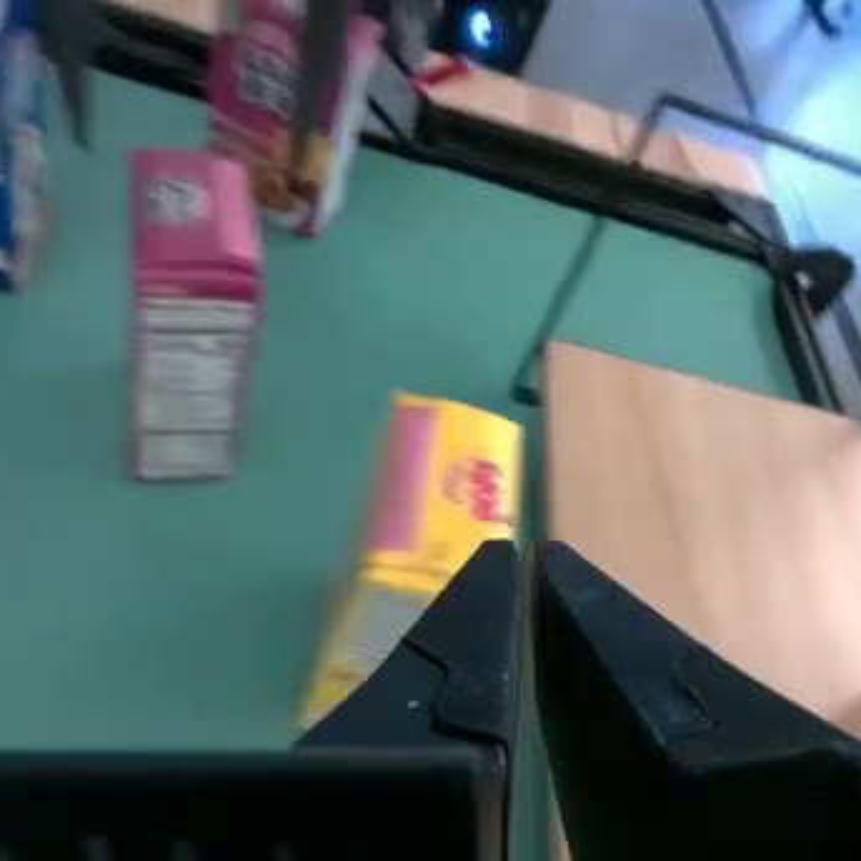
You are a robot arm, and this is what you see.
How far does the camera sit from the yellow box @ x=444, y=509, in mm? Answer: 234 millimeters
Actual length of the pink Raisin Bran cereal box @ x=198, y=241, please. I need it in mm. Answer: 132 millimeters
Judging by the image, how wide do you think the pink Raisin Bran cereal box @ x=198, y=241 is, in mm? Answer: 41 millimeters
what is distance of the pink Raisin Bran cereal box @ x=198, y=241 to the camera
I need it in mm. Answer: 275 millimeters
